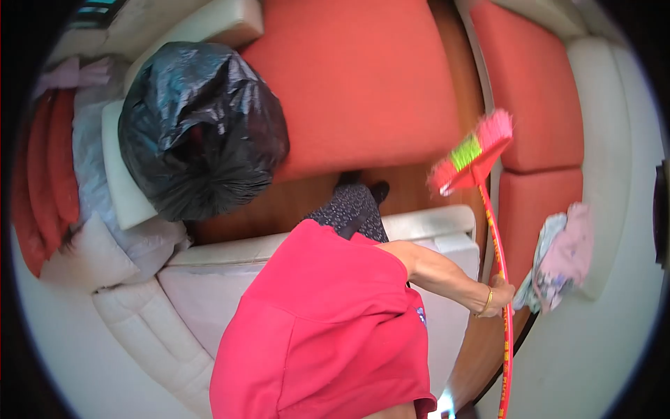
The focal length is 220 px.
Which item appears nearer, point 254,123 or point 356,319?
point 356,319

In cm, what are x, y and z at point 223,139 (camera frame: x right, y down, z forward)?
(-32.5, -20.6, 51.0)

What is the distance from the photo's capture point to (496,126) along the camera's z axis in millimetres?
467

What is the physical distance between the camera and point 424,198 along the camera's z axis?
1167 millimetres

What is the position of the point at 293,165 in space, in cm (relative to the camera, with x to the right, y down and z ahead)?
(-18.0, -18.2, 79.7)

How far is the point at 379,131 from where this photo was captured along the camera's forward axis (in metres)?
0.687

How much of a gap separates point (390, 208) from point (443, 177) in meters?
0.612

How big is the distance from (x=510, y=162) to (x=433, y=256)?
75.9 centimetres

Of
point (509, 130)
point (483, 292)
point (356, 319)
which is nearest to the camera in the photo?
point (356, 319)

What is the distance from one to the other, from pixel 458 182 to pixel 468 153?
9.9cm

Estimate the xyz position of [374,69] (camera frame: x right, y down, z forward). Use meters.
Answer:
(0.111, -0.476, 0.594)

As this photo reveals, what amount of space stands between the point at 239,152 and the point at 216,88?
0.675ft

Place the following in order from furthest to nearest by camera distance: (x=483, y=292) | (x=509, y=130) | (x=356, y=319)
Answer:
(x=509, y=130)
(x=483, y=292)
(x=356, y=319)

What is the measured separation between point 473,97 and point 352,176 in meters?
0.820

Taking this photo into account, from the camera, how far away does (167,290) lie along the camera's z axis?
1052 millimetres

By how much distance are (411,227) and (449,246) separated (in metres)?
0.198

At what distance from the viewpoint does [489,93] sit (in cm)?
73.0

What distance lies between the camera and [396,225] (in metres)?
0.962

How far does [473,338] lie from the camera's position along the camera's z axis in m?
1.311

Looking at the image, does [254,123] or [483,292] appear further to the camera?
[254,123]

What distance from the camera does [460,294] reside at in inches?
12.13

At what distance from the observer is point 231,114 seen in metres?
0.496
